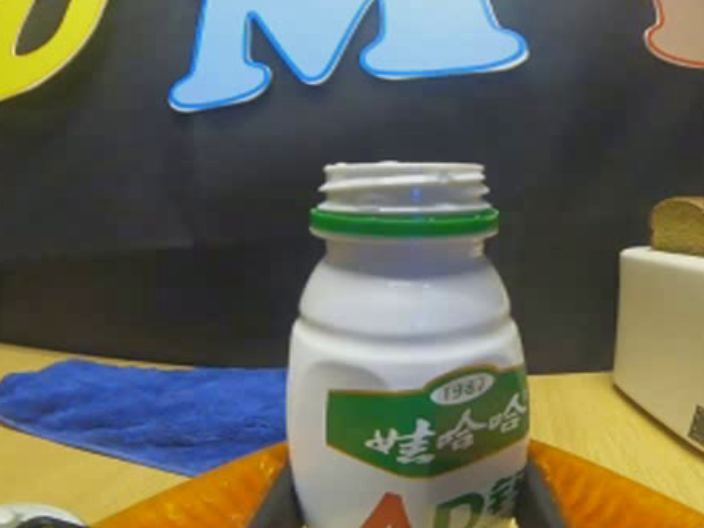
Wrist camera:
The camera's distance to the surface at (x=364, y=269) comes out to 9.7 centimeters.
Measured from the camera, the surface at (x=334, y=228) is 9.7 centimeters away.
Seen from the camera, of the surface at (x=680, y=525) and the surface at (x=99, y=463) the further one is the surface at (x=99, y=463).
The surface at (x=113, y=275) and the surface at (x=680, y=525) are 58.9 centimeters apart.
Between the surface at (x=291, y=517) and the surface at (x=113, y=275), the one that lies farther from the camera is the surface at (x=113, y=275).
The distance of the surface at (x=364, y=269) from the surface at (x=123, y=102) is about 54.3 centimeters.
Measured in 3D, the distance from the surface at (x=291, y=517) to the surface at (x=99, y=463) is 25.5 centimeters.
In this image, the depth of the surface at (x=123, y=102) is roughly 50.2 centimeters.
